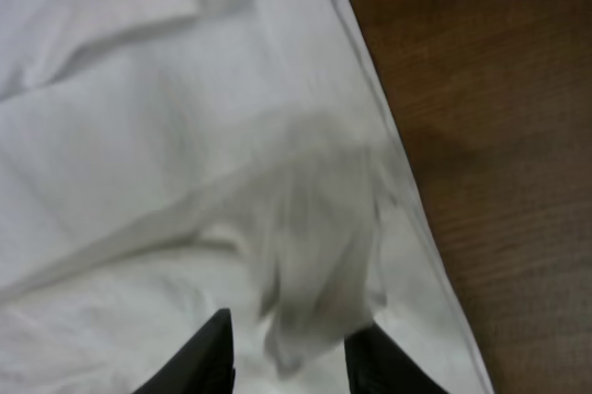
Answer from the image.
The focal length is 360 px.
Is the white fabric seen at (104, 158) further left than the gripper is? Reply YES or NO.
YES

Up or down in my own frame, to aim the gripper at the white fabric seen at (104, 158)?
up

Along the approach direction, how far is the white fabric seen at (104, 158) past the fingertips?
about 67 millimeters

